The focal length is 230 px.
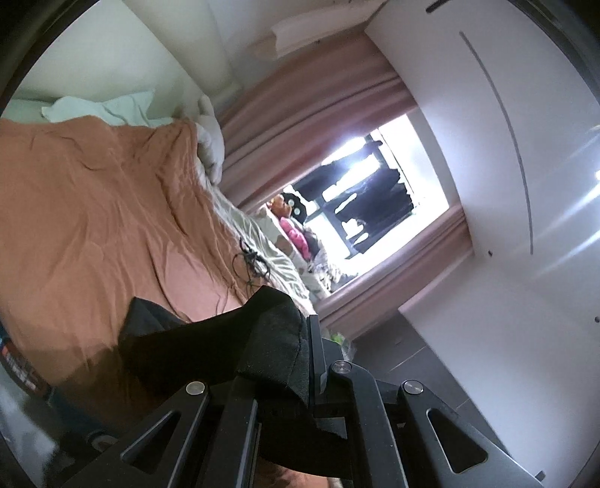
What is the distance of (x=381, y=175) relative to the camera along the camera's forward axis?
2.307m

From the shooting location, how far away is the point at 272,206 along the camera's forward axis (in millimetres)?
2197

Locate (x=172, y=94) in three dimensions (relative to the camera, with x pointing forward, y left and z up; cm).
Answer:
(86.2, 70.0, 90.1)

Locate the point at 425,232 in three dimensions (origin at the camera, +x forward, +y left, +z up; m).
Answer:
(2.043, -1.227, 0.277)

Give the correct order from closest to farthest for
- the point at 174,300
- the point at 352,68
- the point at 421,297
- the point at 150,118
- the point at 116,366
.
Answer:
the point at 116,366 < the point at 174,300 < the point at 150,118 < the point at 352,68 < the point at 421,297

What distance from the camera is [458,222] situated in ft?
6.712

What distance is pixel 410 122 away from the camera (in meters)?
1.739

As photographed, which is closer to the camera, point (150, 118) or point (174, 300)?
point (174, 300)

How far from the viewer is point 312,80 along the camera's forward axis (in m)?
1.439

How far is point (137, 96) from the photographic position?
0.617 m

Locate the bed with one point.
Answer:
(93, 210)

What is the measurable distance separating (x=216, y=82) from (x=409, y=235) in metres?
2.312

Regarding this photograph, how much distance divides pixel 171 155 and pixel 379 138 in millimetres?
2179

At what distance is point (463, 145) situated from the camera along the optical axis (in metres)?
1.424

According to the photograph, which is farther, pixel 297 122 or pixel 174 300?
pixel 297 122

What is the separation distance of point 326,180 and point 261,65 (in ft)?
4.278

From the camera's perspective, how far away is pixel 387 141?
2260 mm

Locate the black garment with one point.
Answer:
[210, 338]

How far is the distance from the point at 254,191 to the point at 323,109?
0.884 metres
